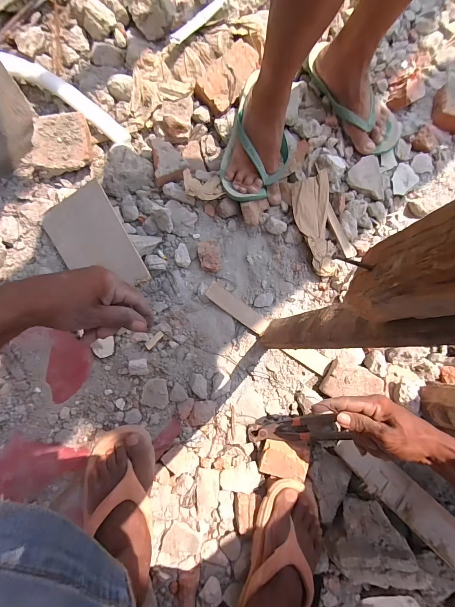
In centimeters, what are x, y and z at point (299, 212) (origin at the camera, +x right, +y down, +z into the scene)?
(14.5, -18.4, 60.5)

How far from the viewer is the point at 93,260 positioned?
542mm

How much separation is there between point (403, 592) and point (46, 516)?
0.624 meters

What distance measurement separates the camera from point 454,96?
0.649 metres

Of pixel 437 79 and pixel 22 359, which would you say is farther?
pixel 437 79

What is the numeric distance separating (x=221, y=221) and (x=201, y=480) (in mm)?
495

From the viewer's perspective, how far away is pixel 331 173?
1.993 feet

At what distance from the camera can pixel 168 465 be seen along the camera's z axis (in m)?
0.512

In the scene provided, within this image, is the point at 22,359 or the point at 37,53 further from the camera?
the point at 37,53

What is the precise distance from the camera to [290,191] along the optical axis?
2.012ft

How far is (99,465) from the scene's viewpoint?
1.601 ft

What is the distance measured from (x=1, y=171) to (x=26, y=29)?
0.296 metres

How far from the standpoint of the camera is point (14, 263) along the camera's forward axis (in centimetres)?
55.1

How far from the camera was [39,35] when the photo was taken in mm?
596

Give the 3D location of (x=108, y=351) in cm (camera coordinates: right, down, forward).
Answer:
(-21.9, 8.8, 54.9)

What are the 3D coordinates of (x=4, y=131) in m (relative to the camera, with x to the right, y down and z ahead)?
(-0.401, -0.310, 0.539)

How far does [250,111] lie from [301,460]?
2.092 feet

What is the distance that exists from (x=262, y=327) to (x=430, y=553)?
481 mm

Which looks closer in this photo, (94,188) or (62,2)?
(94,188)

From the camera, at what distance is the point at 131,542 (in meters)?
0.415

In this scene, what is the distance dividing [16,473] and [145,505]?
0.225 metres
